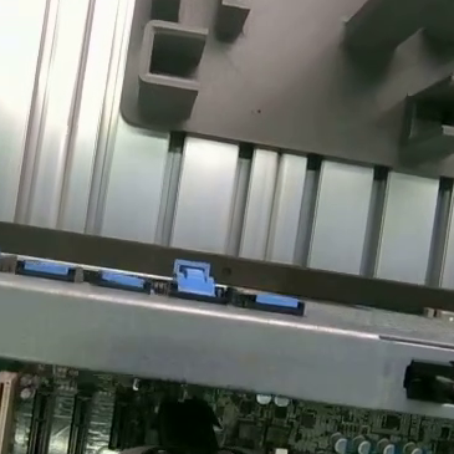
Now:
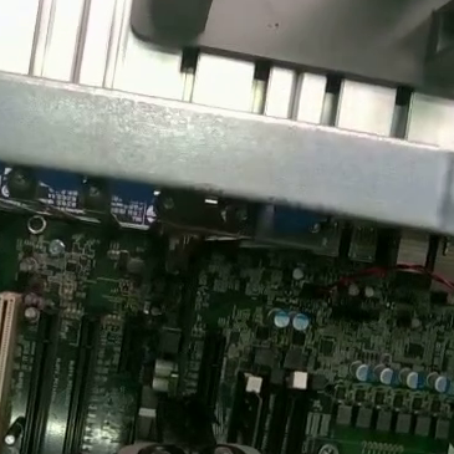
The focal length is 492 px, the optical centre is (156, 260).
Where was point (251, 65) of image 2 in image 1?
[236, 147]
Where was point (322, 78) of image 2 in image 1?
[303, 159]
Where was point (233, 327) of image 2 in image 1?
[218, 402]
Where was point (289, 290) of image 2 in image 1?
hidden
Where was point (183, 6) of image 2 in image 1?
[169, 100]
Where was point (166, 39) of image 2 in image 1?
[153, 124]
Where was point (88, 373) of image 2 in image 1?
[81, 447]
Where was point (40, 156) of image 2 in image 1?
[26, 353]
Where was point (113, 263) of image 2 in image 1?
hidden
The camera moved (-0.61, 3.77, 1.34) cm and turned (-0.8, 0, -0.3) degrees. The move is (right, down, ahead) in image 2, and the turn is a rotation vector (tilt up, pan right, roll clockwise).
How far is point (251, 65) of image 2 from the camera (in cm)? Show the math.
Same point in image 1: (236, 147)
Lens distortion: small
Without the rotation = (236, 147) rotated by (0.8, 0, 0.3) degrees = (237, 140)
Shift in y = 140 - 65 = 75 px
Pixels from centre = 140 - 260 = -120 px
Depth = (focal length * move down - pixels from centre * move ahead) / shift = (492 * 3.77 - (-120) * 1.34) / 75 = (1854.84 - (-160.8)) / 75 = 2015.64 / 75 = 26.9 cm
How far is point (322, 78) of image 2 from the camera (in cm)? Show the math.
Same point in image 1: (303, 159)
Lens distortion: small
Without the rotation = (303, 159) rotated by (0.8, 0, 0.3) degrees = (304, 153)
Shift in y = 153 - 78 = 75 px
Pixels from centre = 153 - 260 = -107 px
Depth = (focal length * move down - pixels from centre * move ahead) / shift = (492 * 3.77 - (-107) * 1.34) / 75 = (1854.84 - (-143.38)) / 75 = 1998.22 / 75 = 26.6 cm
